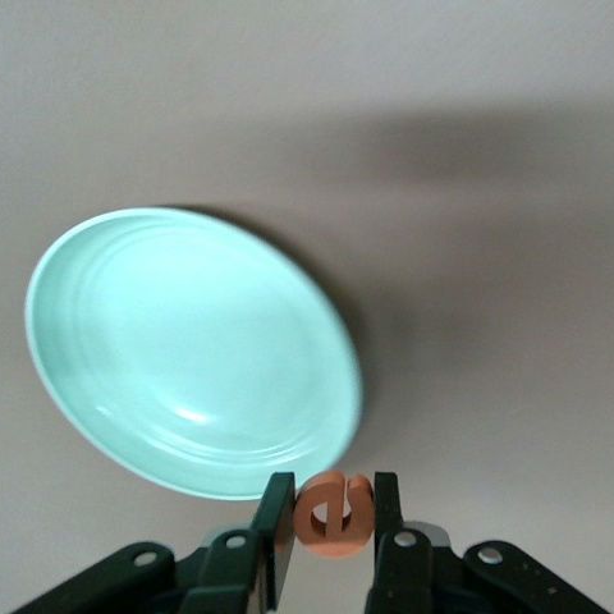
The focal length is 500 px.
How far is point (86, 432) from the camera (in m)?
0.319
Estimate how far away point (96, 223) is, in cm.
25.0
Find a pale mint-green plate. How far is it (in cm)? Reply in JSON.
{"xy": [187, 346], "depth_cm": 30.3}
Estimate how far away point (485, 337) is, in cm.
27.4
